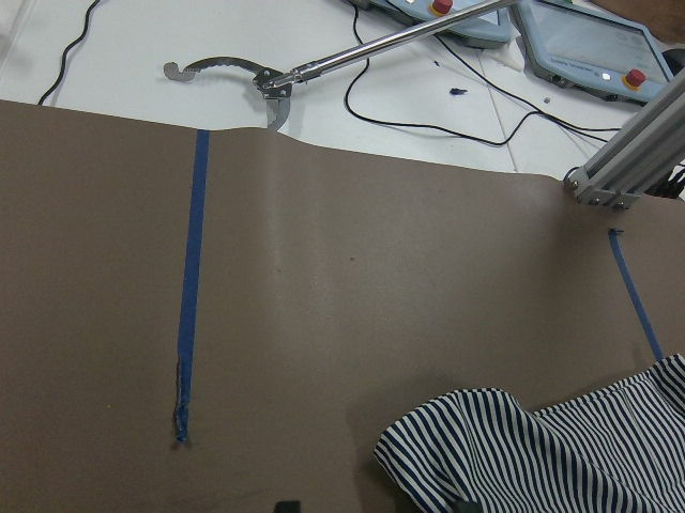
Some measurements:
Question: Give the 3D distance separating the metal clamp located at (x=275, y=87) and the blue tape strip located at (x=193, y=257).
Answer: approximately 31.3cm

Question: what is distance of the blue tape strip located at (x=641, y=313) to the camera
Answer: approximately 45.7cm

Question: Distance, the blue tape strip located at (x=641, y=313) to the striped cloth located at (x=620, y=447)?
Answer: approximately 14.0cm

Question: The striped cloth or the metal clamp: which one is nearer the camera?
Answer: the striped cloth

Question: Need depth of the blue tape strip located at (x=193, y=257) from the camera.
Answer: approximately 35.7cm

